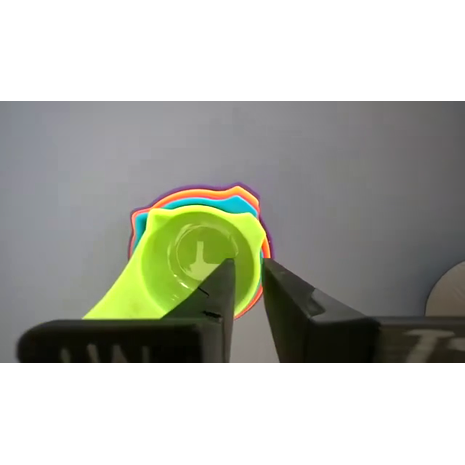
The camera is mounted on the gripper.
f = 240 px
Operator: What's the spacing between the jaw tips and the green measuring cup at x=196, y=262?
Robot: The gap is 3.9 centimeters.
